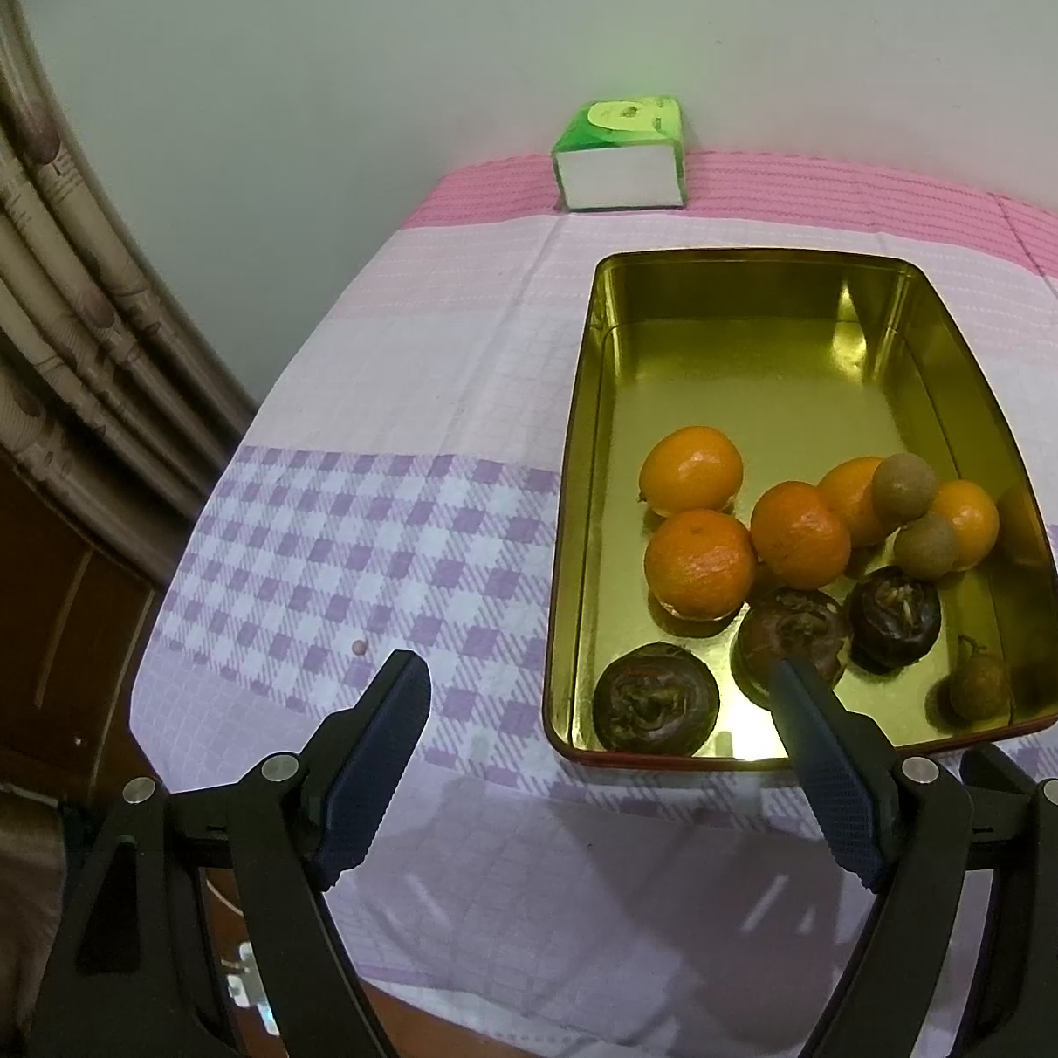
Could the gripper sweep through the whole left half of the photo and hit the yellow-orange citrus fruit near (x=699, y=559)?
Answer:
no
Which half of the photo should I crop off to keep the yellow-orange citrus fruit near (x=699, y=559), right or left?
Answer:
left
